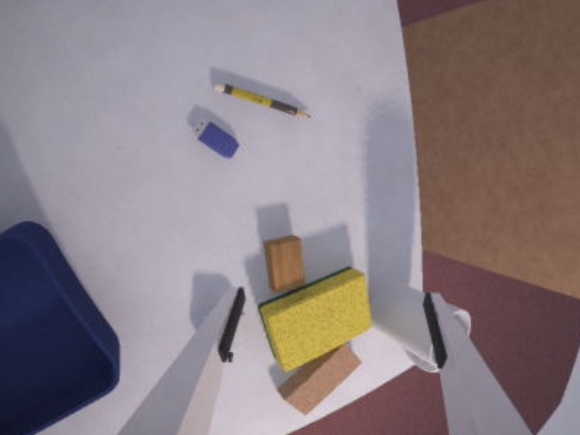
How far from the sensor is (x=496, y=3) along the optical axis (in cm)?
47.8

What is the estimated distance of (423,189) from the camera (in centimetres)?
82.2

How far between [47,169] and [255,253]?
19.7 cm

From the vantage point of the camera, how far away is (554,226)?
502 millimetres

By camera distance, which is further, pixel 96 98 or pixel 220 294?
pixel 220 294

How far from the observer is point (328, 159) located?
32.1 cm

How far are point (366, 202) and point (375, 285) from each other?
10.0 cm

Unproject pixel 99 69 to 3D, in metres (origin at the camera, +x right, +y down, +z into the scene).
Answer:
(-0.154, -0.115, 0.221)

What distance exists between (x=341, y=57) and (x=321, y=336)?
280 mm

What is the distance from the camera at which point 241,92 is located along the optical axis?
26.7 cm

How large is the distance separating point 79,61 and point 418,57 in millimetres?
743

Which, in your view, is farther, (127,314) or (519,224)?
(519,224)

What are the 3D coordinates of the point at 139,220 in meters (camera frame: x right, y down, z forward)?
(-0.124, 0.003, 0.256)

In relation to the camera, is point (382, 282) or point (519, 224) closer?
point (382, 282)

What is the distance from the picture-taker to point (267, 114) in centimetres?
28.7

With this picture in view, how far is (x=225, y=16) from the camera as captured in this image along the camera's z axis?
0.254m

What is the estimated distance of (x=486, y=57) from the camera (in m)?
0.547

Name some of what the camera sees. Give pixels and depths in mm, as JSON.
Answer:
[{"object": "block", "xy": [284, 262], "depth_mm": 300}, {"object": "mug", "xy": [408, 322], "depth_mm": 318}, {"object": "sponge", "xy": [316, 317], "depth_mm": 312}, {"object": "plug", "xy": [214, 138], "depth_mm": 265}, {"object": "tray", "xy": [6, 344], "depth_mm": 211}, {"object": "pencil", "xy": [258, 99], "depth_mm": 274}]
